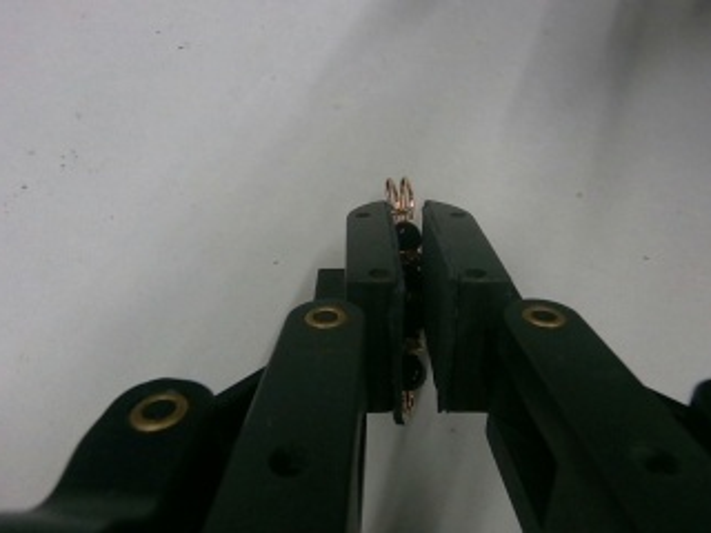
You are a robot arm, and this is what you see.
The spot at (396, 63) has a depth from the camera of 14.8 centimetres.
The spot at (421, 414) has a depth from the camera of 10.3 centimetres.
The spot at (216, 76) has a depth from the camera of 14.6 centimetres.
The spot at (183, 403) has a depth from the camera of 6.3 centimetres.
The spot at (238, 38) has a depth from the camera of 15.2 centimetres.
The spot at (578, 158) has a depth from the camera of 13.2 centimetres.
